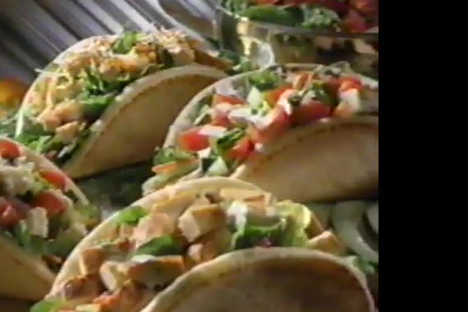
**Seen from the camera, which is farther off, the stuffed pita sandwich at (205, 275) or the sliced onion at (350, 228)?**
sliced onion

**From the sliced onion at (350, 228), how far is the stuffed pita sandwich at (205, 275)? Use inches. Number only.**
7

